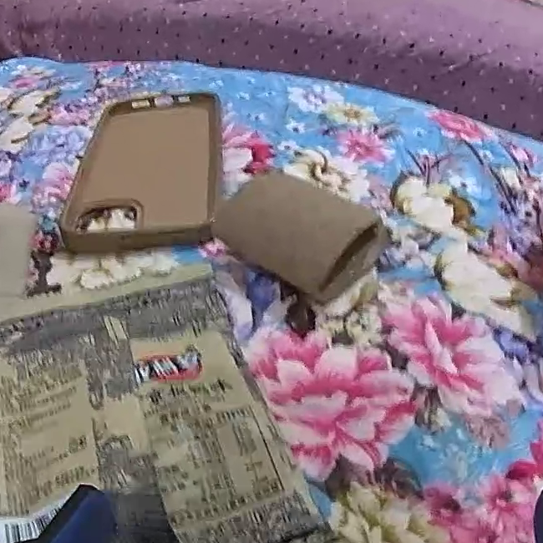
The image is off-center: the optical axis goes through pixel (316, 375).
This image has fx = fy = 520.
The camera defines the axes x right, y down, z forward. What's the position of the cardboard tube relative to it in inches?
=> -0.2, -1.6, 7.3
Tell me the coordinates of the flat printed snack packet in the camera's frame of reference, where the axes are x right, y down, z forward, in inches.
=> -2.0, 0.9, 5.3
